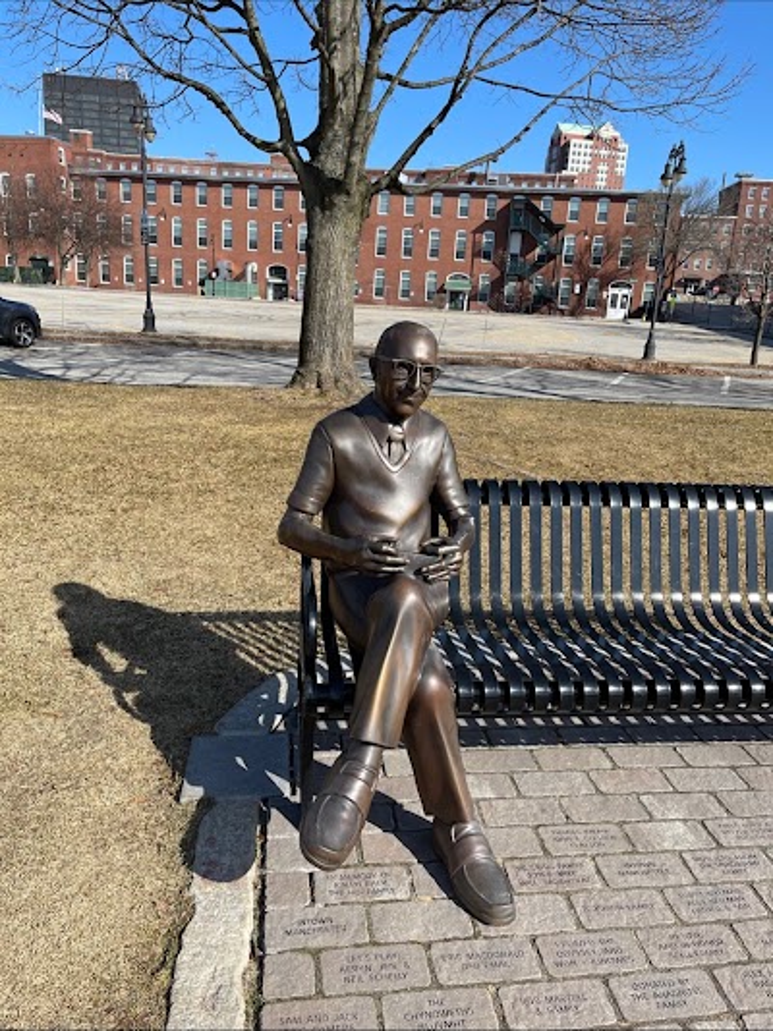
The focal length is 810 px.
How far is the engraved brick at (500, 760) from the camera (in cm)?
355.7
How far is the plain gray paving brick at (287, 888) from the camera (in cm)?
272.5
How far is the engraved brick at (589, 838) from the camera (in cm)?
304.9
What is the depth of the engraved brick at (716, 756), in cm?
368.2
